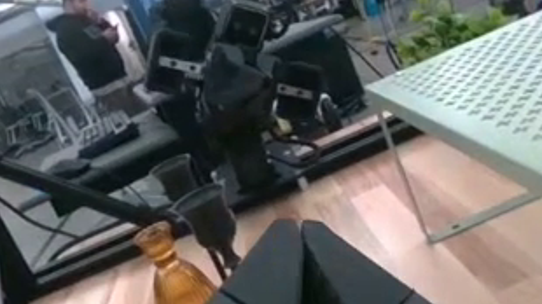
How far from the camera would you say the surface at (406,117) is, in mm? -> roughly 369 mm
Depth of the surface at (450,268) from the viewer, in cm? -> roughly 45 cm
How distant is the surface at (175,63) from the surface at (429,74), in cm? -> roughly 28 cm
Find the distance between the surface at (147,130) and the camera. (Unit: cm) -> roughly 122 cm
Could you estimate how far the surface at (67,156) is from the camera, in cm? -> roughly 124 cm
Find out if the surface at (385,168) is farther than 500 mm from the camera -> yes
